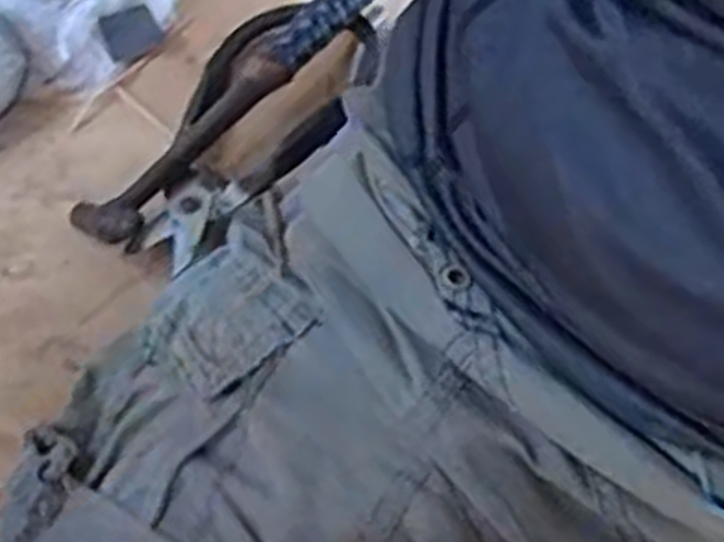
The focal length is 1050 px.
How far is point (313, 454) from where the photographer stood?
0.389 meters

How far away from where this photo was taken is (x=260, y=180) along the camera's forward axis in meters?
0.561

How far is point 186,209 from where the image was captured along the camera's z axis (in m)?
0.548

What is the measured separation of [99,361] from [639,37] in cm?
28.5

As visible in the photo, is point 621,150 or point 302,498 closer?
point 621,150

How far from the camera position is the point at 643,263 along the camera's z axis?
0.300 metres

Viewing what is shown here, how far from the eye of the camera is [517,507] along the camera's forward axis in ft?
1.323

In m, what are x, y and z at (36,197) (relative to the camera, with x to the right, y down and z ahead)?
(-0.180, -0.041, 0.571)

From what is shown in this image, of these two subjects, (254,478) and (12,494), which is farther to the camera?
(12,494)

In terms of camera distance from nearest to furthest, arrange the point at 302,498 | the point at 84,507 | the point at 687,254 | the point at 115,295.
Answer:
the point at 687,254, the point at 302,498, the point at 84,507, the point at 115,295

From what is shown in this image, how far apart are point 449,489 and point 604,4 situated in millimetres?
189

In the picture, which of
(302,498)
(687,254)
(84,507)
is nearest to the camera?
(687,254)

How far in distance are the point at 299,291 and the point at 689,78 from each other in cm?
18.7

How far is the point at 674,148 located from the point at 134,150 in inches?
14.96

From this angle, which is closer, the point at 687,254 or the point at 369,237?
the point at 687,254

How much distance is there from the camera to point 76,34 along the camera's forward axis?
0.616 metres

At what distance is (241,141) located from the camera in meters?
0.603

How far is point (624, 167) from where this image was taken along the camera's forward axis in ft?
0.968

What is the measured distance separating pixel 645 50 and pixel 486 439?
0.540ft

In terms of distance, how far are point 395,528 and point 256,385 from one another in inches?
2.86

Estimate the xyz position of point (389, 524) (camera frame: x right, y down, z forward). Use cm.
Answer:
(1.0, 9.2, 39.1)

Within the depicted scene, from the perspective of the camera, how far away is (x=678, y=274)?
295mm

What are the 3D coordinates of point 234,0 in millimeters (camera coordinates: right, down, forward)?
(-83, -176, 671)
